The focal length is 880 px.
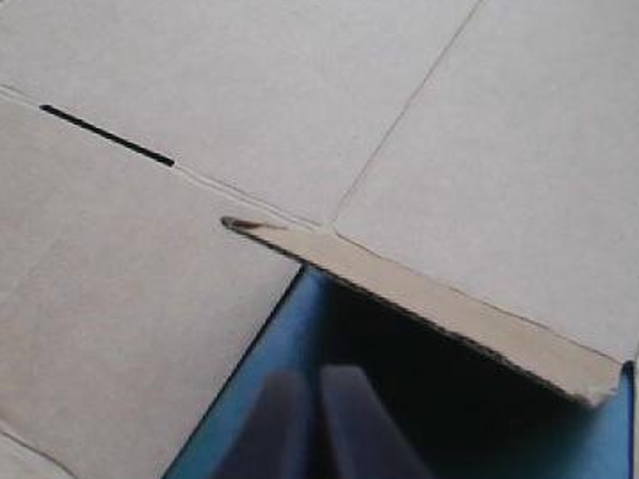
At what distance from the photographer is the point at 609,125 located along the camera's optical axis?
1.005 ft

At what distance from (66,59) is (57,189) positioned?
6.4 cm

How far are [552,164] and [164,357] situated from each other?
143 mm

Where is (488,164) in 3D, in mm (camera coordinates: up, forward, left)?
(26, 300, -57)

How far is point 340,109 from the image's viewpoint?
0.32 metres

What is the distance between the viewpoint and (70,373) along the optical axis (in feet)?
0.87

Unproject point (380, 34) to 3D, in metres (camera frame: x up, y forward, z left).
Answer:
(0.080, 0.339, -0.023)

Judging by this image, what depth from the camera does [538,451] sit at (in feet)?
0.80

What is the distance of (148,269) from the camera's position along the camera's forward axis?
0.930 feet

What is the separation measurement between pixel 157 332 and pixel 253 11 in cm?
14.6

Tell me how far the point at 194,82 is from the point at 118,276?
8.7 centimetres

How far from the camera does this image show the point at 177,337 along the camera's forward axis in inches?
10.60

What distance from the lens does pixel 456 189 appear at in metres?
0.29

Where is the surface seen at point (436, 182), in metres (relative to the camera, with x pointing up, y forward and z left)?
(0.019, 0.297, -0.040)

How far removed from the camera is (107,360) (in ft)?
0.87

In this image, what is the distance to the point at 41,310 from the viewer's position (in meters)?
0.28

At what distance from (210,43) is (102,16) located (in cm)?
4.9
